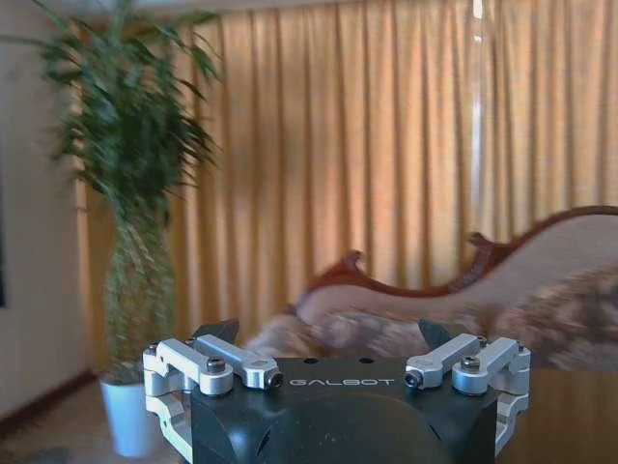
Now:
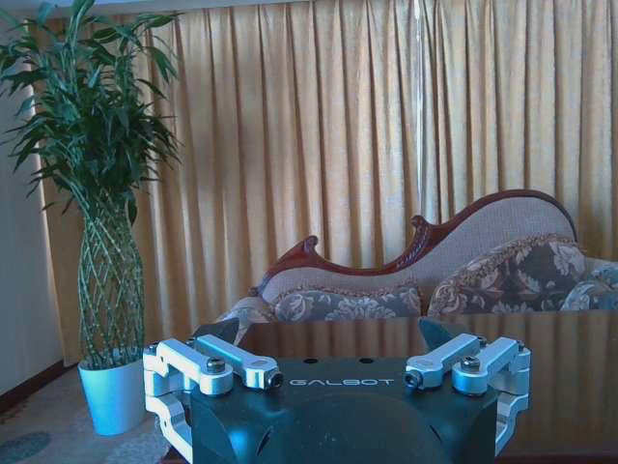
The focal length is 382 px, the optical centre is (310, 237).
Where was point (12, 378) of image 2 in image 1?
[39, 384]
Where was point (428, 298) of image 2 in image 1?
[489, 328]
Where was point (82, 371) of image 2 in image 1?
[104, 385]
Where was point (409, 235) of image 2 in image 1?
[464, 254]
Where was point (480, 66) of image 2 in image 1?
[549, 67]
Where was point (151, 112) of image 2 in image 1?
[189, 114]
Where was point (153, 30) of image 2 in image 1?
[196, 29]
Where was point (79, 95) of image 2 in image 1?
[118, 95]
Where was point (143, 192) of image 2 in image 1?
[178, 198]
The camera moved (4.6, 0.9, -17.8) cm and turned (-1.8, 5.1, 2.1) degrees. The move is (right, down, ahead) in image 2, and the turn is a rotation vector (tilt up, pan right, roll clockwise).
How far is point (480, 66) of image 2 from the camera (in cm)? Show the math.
In image 1: (549, 67)
Lens distortion: small
Without the rotation = (549, 67) rotated by (1.8, -5.1, -2.1) degrees = (501, 53)
Disparity in x = 501 - 480 = 21 px
Pixels from centre = 501 - 310 = 191 px
Depth = (focal length * move right - pixels from centre * move ahead) / disparity = (382 * 4.6 - 191 * (-17.8)) / 21 = (1757.2 - (-3399.8)) / 21 = 5157 / 21 = 245.6 cm
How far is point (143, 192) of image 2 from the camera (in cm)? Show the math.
In image 1: (178, 198)
Lens distortion: small
Without the rotation = (178, 198) rotated by (1.8, -5.1, -2.1) degrees = (136, 190)
Disparity in x = 136 - 143 = -7 px, too small to triangulate
Estimated depth ≈ 250.5 cm
